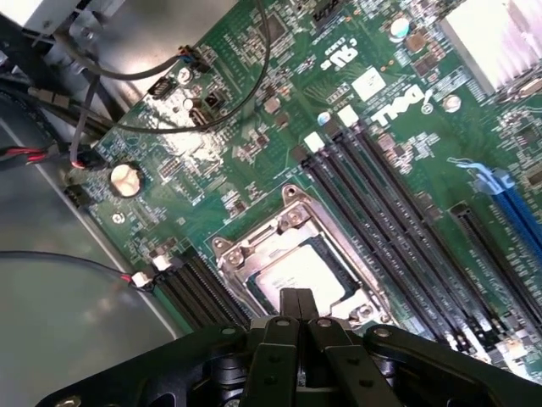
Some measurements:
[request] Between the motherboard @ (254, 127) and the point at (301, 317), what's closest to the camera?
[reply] the point at (301, 317)
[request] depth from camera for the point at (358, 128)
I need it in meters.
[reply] 0.169m
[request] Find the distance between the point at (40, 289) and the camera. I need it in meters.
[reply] 0.170m
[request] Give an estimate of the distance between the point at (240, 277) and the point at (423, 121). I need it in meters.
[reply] 0.133m
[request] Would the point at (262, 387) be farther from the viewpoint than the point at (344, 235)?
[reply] nope
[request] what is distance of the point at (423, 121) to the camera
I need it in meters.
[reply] 0.169m
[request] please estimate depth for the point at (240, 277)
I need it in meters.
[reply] 0.203m
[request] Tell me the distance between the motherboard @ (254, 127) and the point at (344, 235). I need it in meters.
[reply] 0.079m
